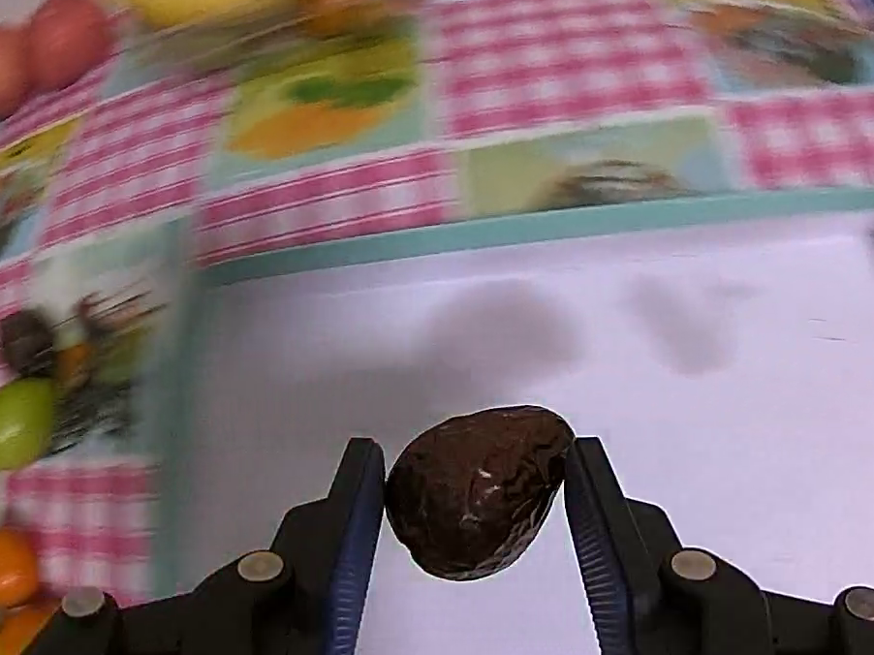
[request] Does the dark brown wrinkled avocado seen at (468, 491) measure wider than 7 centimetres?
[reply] Nope
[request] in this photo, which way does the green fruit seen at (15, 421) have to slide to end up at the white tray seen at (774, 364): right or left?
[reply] Right
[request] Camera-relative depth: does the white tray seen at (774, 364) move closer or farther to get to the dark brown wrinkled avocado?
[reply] Closer
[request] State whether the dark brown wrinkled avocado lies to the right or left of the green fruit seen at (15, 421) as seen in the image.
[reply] Right
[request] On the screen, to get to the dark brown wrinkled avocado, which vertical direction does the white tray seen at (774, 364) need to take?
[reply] Down
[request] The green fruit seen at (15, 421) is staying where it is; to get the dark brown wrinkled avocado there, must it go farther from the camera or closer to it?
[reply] Farther
